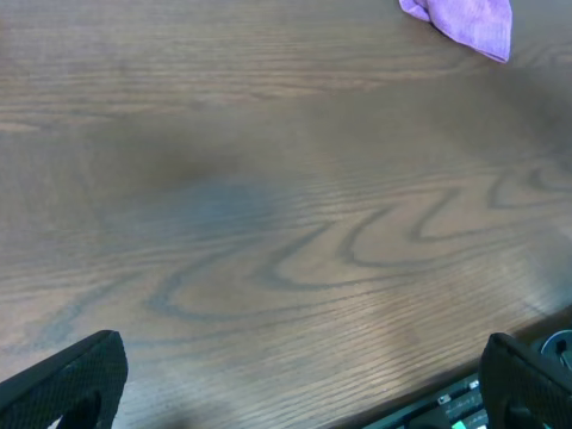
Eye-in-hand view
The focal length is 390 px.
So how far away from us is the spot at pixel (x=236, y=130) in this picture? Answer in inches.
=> 18.7 in
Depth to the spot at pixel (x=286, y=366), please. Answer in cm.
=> 38.5 cm
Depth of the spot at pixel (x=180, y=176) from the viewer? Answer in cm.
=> 43.5 cm
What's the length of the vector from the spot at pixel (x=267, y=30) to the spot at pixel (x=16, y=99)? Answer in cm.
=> 32.2 cm
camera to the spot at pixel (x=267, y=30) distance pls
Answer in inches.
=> 21.5 in
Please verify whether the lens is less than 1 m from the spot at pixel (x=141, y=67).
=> Yes
